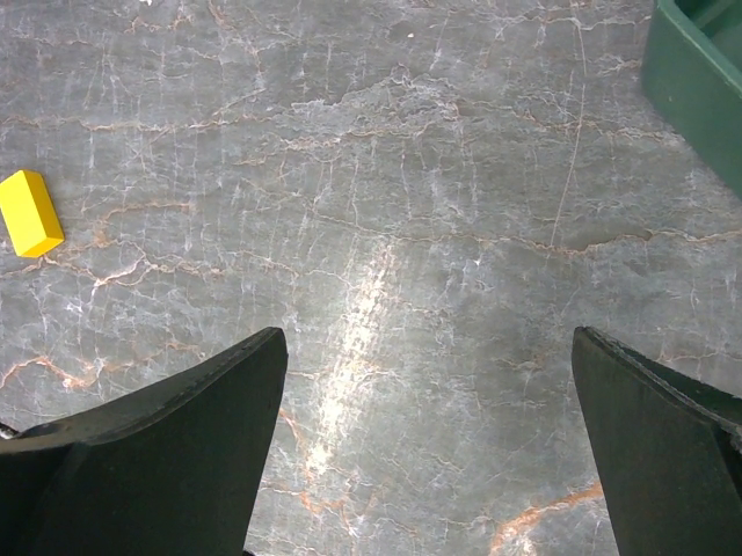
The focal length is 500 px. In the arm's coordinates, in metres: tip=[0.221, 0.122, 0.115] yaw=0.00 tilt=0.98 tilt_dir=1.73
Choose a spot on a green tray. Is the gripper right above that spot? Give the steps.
Green tray: pixel (737, 127)
Going straight down, the gripper lands at: (480, 328)
Error right in the picture ≈ 0.100 m
Error up in the picture ≈ 0.072 m
Picture right, in the arm's axes = (cos(yaw), sin(yaw)) = (cos(0.00), sin(0.00)) = (1.000, 0.000)
Picture up, in the arm's axes = (-sin(yaw), cos(yaw)) = (0.000, 1.000)
Move = error right · picture right + error up · picture up = 0.100 · (1.000, 0.000) + 0.072 · (0.000, 1.000) = (0.100, 0.072) m
Goal = tip + move = (0.221, 0.122) + (0.100, 0.072) = (0.321, 0.194) m
Length of the move = √(0.100² + 0.072²) = 0.123 m
Lined up (within 0.02 m)? 0.123 ≥ 0.02, so no
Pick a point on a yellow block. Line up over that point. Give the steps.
Yellow block: pixel (31, 220)
Going straight down, the gripper lands at: (480, 328)
Error right in the picture ≈ -0.278 m
Error up in the picture ≈ 0.066 m
Picture right, in the arm's axes = (cos(yaw), sin(yaw)) = (cos(0.00), sin(0.00)) = (1.000, 0.000)
Picture up, in the arm's axes = (-sin(yaw), cos(yaw)) = (0.000, 1.000)
Move = error right · picture right + error up · picture up = -0.278 · (1.000, 0.000) + 0.066 · (0.000, 1.000) = (-0.278, 0.066) m
Goal = tip + move = (0.221, 0.122) + (-0.278, 0.066) = (-0.057, 0.188) m
Length of the move = √((-0.278)² + 0.066²) = 0.286 m
Lined up before moving (within 0.02 m)? 0.286 ≥ 0.02, so no
